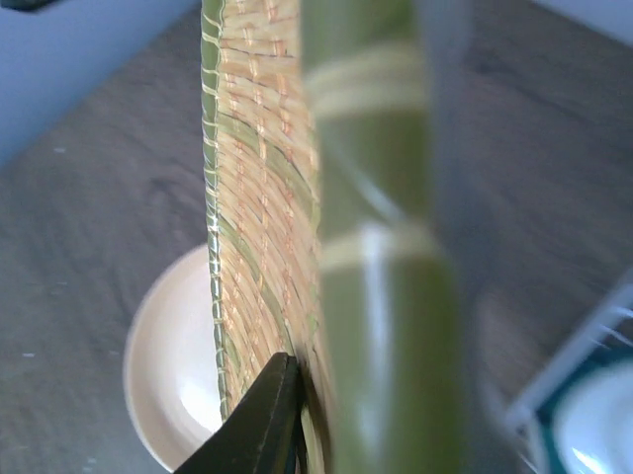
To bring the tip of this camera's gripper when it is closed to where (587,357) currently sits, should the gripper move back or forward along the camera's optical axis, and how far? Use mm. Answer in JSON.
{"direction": "forward", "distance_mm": 128}

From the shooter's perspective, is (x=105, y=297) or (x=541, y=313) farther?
(x=105, y=297)

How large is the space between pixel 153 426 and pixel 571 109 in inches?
17.77

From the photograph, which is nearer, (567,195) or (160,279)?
(567,195)

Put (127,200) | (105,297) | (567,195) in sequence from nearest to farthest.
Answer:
(567,195) < (105,297) < (127,200)

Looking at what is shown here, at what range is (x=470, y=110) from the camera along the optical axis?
36.3 cm

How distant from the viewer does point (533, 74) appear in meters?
0.358

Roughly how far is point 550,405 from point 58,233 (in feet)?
1.653

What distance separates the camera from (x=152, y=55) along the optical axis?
51.7 cm

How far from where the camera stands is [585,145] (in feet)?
1.057

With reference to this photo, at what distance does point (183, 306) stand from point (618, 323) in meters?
0.352

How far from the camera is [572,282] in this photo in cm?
28.9

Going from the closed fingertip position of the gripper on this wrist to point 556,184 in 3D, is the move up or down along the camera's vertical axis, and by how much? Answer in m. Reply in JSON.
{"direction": "up", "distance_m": 0.078}

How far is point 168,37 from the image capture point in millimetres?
523

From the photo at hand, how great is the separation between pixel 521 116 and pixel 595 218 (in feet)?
0.365

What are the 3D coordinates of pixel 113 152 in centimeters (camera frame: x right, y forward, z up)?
(-24.8, 47.2, 10.4)

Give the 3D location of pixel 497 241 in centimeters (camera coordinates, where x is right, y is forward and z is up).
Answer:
(15.0, 31.5, -0.4)

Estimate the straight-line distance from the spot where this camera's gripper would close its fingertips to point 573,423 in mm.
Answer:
183

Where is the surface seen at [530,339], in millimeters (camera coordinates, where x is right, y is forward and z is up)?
(160, 284, -76)

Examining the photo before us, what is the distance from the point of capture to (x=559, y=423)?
20.6 cm

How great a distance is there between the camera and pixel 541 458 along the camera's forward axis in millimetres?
219

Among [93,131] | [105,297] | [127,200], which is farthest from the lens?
[93,131]

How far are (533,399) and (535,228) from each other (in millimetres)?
140

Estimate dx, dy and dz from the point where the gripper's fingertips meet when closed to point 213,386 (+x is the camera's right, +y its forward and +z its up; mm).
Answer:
(-89, 236, -95)

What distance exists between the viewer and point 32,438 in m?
0.366

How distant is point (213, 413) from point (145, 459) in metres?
0.074

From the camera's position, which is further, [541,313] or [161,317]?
[161,317]
